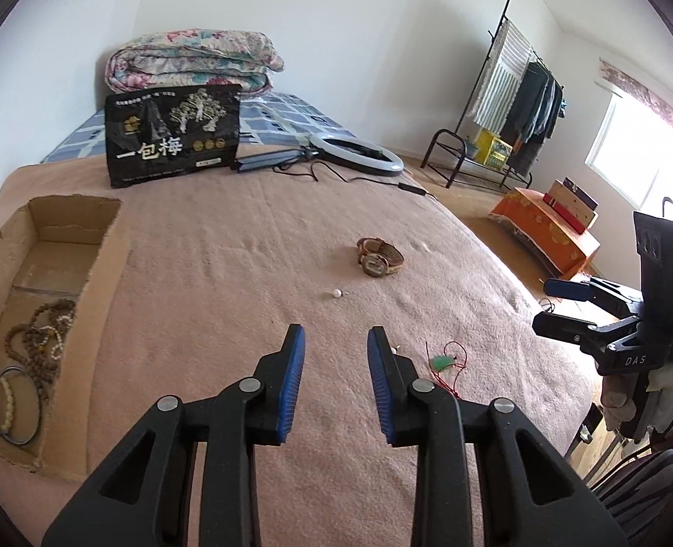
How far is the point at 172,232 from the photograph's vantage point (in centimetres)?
28.7

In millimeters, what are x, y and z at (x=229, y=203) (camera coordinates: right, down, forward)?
(-153, -100, 362)

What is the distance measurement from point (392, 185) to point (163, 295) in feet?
1.688

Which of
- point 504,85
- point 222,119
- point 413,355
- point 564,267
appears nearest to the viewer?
point 413,355

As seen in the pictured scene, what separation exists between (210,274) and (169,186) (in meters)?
0.209

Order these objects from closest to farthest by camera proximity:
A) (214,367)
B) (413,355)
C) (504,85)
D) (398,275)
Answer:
(214,367), (413,355), (398,275), (504,85)

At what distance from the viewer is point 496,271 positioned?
44.6 cm

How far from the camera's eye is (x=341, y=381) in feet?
0.726

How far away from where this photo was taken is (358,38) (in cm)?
126.3

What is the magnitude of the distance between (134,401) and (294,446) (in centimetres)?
12.7

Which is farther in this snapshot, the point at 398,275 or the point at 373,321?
the point at 398,275

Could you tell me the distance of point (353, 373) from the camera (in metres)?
0.231

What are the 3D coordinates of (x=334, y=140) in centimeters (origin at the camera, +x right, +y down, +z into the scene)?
(-0.5, -38.0, 71.8)

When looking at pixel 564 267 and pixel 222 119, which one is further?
pixel 564 267

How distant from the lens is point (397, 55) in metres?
1.438

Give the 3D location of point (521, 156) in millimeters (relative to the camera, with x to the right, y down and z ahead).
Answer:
(1746, -1084, 1977)

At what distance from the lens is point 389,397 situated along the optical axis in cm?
7.5

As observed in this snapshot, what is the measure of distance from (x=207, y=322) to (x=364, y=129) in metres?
1.961

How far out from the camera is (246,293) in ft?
0.852

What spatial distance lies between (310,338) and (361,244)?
0.155 metres

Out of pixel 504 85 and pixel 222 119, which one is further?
pixel 504 85

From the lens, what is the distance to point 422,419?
6.6cm

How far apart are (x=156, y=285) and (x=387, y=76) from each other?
1.994 meters
